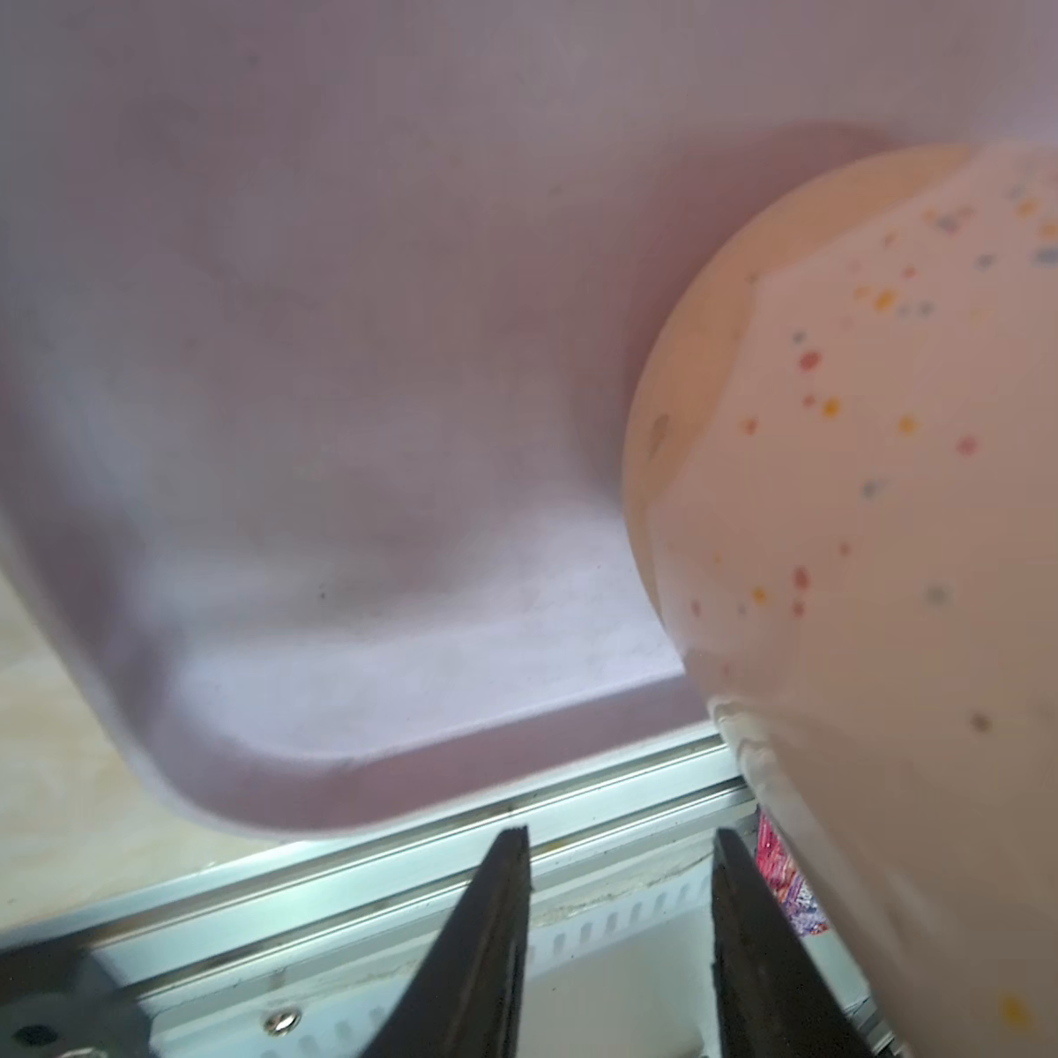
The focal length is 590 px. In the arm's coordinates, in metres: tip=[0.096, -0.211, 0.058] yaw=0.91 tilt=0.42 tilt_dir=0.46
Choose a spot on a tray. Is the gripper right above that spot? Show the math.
Tray: pixel (257, 273)
Spot straight below the gripper: (530, 636)
Gap right in the picture ≈ -0.029 m
Gap up in the picture ≈ 0.075 m
Picture right, in the arm's axes = (cos(yaw), sin(yaw)) = (cos(0.91), sin(0.91)) = (0.614, 0.790)
Picture up, in the arm's axes = (-sin(yaw), cos(yaw)) = (-0.790, 0.614)
Move = gap right × picture right + gap up × picture up = -0.029 × (0.614, 0.790) + 0.075 × (-0.790, 0.614) = (-0.077, 0.023) m
New position = tip + move = (0.096, -0.211) + (-0.077, 0.023) = (0.019, -0.188) m
Distance to move = √((-0.077)² + 0.023²) = 0.080 m
Lined up (within 0.02 m)? 0.080 ≥ 0.02, so no
